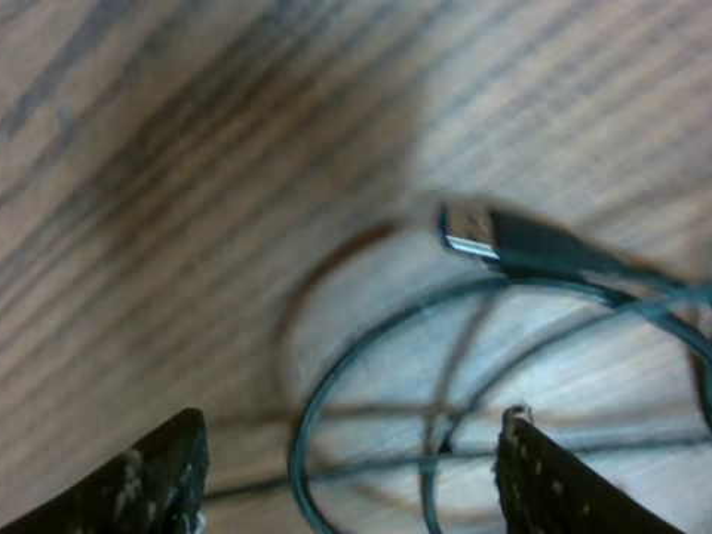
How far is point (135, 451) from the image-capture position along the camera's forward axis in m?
0.073

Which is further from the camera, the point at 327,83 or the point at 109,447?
the point at 109,447

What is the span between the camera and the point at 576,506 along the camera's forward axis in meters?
0.063

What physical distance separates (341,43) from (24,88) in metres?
0.074

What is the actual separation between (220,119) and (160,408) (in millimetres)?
90

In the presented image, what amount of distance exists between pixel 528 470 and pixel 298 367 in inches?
3.18

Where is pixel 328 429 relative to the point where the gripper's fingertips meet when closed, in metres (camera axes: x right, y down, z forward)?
(-0.008, 0.018, 0.060)

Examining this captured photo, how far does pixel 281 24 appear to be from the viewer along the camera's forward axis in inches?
4.29

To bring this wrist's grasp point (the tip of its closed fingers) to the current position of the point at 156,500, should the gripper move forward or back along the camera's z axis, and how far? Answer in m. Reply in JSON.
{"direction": "back", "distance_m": 0.021}

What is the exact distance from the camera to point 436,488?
0.553 feet

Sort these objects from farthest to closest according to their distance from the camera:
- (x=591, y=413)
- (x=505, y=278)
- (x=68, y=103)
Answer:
(x=591, y=413), (x=505, y=278), (x=68, y=103)

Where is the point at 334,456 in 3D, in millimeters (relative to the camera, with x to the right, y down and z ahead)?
(-7, 63, 160)

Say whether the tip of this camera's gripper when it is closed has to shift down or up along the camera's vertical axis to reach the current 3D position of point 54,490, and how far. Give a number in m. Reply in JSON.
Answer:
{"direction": "down", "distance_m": 0.040}

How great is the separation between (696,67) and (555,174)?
4.1cm

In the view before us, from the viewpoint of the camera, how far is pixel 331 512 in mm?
170

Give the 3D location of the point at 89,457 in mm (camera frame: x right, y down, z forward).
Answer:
(-86, 61, 154)

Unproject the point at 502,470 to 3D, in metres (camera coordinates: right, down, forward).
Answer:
(0.029, 0.040, 0.094)

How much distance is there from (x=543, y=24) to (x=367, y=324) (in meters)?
0.089

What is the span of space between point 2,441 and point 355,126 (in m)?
0.145

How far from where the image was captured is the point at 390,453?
16.1 cm

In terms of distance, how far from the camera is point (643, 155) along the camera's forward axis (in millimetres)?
125

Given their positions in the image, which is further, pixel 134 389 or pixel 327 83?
pixel 134 389

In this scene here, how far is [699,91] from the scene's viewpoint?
0.120 metres

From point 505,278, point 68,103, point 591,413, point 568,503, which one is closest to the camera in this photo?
point 568,503

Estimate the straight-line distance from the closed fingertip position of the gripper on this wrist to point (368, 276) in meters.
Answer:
0.051

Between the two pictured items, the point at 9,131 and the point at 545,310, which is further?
the point at 545,310

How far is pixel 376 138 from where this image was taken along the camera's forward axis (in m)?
0.120
